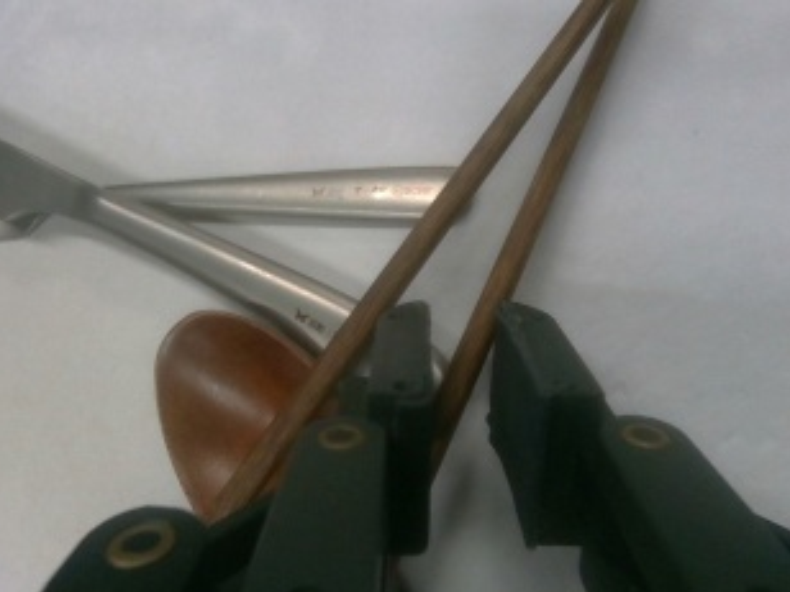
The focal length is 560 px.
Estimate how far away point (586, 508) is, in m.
0.071
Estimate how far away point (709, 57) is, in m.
0.116
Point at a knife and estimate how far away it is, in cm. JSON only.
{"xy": [124, 213], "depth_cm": 14.4}
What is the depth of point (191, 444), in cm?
11.8
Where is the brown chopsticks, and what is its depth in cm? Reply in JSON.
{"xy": [457, 188], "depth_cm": 9.7}
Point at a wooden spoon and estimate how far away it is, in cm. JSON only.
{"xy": [219, 395], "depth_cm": 11.7}
